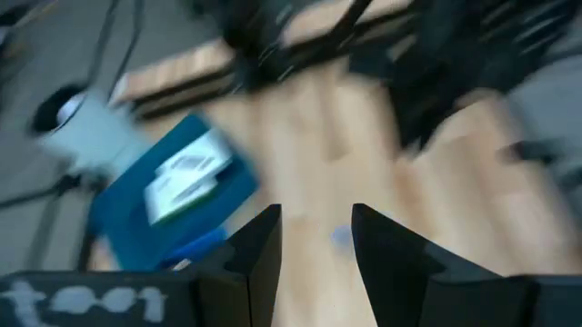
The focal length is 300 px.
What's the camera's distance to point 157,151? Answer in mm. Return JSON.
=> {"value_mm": 530}
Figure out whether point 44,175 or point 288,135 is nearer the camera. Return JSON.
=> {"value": "point 288,135"}
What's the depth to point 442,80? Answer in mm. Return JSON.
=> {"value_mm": 276}
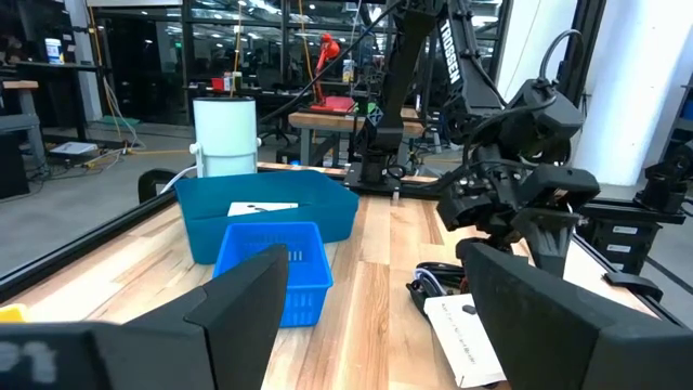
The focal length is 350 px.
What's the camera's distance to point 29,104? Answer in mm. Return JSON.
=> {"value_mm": 3189}
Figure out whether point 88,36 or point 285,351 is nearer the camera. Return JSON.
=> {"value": "point 285,351"}
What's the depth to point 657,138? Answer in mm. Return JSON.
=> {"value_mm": 3291}
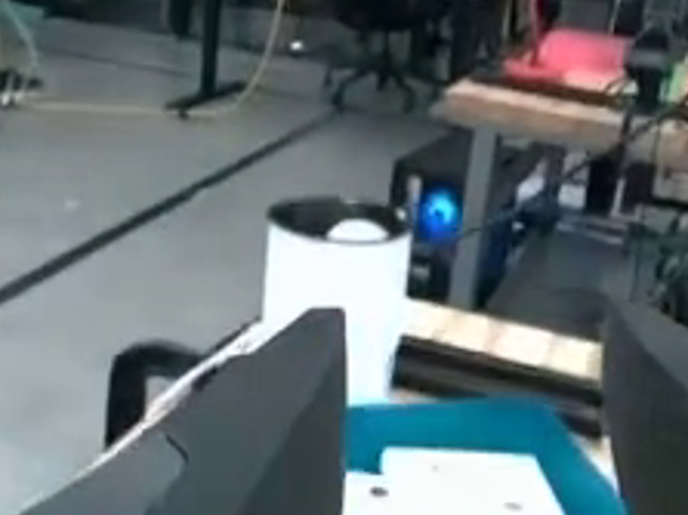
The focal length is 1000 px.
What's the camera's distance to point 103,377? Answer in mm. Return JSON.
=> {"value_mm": 2534}
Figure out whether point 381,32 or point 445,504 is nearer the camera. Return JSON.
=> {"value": "point 445,504"}
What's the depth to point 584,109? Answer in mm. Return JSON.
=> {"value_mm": 2133}
